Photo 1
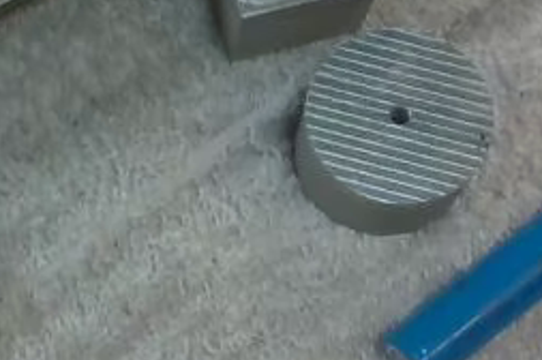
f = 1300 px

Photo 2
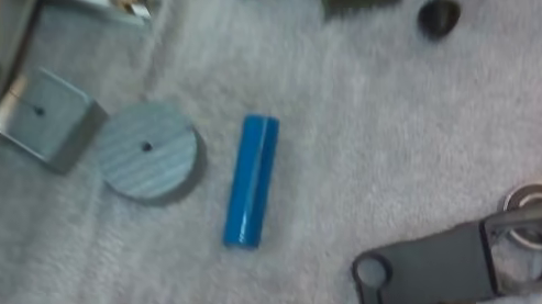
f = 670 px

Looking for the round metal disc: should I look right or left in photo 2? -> left
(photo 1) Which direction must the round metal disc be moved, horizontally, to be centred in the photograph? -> left
